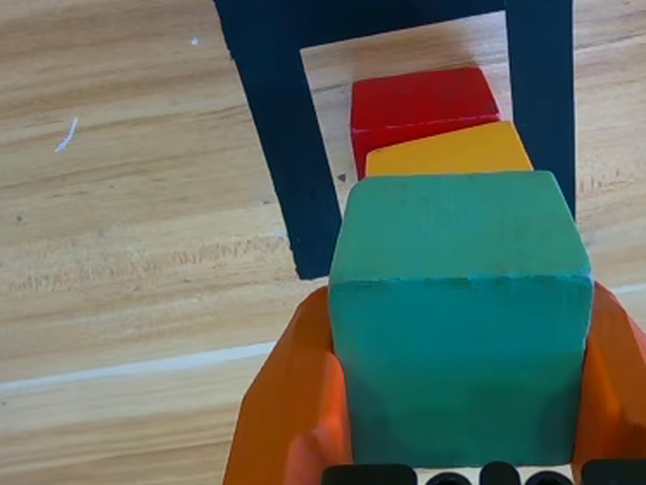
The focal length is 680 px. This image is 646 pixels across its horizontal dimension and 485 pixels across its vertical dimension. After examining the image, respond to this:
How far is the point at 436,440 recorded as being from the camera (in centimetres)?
11.5

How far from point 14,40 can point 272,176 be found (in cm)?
8.4

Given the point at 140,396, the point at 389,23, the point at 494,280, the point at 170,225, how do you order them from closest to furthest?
1. the point at 494,280
2. the point at 389,23
3. the point at 170,225
4. the point at 140,396

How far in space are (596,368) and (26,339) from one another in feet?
0.769

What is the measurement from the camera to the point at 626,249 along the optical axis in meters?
0.238

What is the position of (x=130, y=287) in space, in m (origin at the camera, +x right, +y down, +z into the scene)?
(-0.070, 0.017, 0.260)

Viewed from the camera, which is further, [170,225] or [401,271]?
[170,225]

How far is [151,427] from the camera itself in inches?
11.78

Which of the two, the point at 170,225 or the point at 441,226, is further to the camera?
the point at 170,225

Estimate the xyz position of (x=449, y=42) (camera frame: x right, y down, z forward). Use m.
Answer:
(0.038, -0.060, 0.204)

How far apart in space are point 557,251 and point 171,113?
15.2 cm

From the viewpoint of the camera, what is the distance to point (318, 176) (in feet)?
0.757

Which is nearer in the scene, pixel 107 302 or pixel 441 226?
pixel 441 226

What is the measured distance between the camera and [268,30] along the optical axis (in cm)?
20.6

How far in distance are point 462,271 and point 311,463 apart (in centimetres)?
3.5

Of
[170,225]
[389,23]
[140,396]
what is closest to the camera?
[389,23]

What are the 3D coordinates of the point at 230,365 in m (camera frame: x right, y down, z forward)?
(-0.036, 0.049, 0.278)

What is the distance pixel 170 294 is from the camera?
26.0 cm

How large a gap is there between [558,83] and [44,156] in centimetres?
16.6

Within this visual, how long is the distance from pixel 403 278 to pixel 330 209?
13.6 cm

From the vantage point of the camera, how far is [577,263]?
0.324 ft

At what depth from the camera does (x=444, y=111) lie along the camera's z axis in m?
0.181

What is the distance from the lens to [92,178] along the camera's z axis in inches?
9.31
